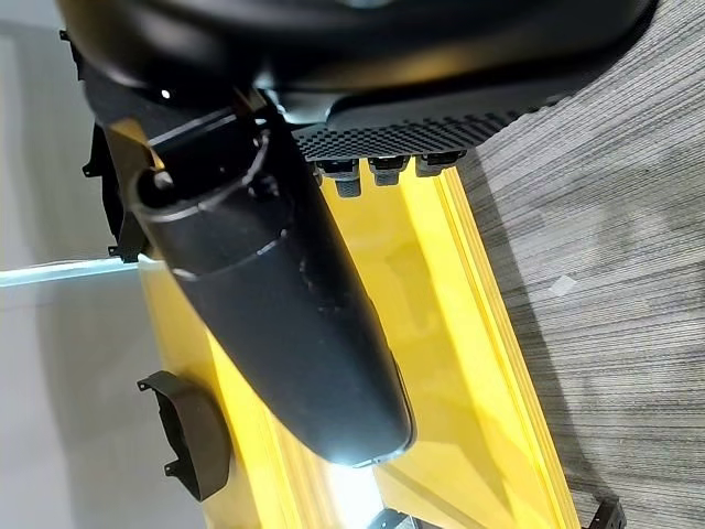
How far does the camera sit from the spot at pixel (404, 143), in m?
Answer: 0.082 m
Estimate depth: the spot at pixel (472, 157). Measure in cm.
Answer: 77.1 cm
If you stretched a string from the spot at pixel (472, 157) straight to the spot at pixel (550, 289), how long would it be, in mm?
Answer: 339 mm
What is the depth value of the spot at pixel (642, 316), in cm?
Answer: 58.0 cm
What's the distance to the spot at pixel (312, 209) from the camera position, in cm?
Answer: 7.0 cm
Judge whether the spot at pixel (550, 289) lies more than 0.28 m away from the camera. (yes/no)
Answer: yes
